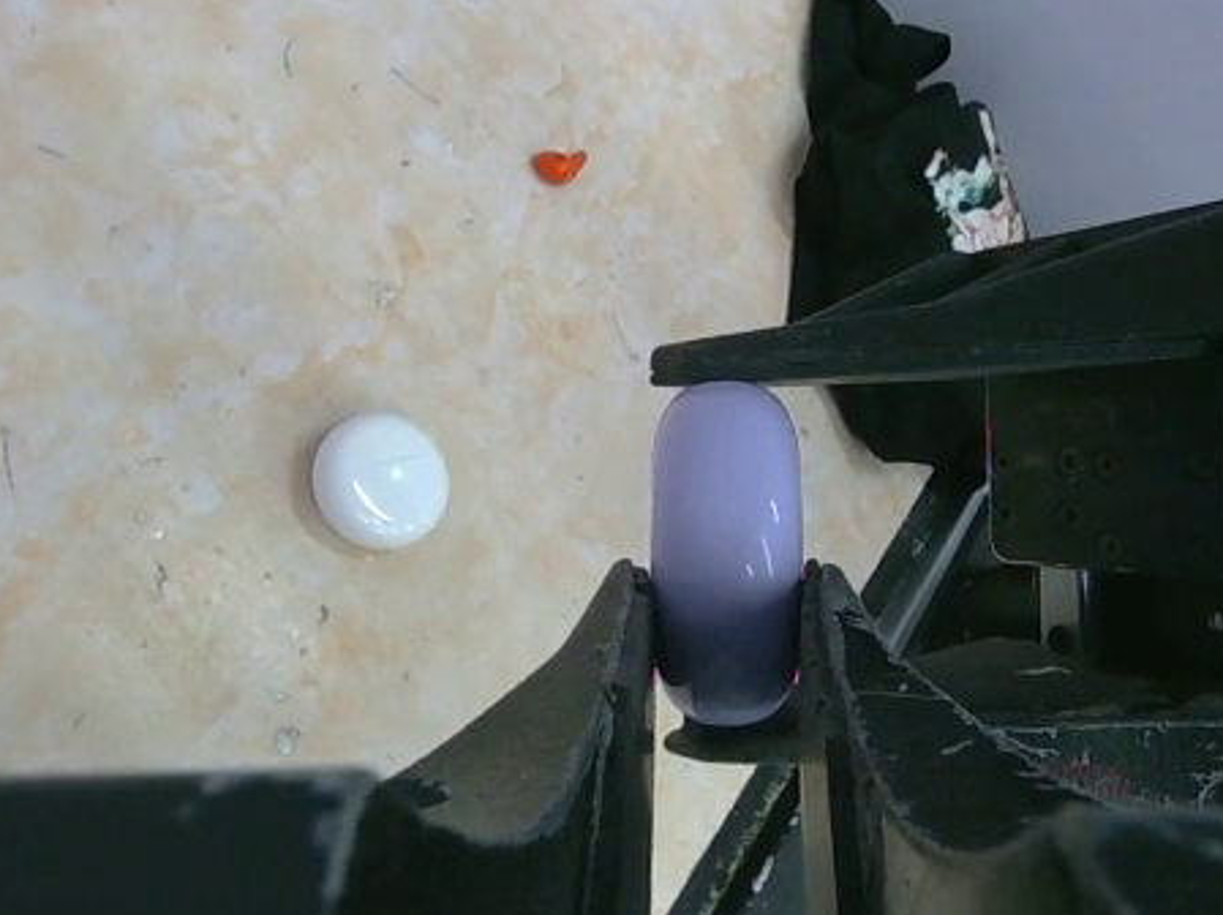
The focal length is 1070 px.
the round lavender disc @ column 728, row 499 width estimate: 0.8 inches
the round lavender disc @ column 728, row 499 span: 1.8 inches
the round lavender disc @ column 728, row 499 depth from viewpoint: 5.3 inches
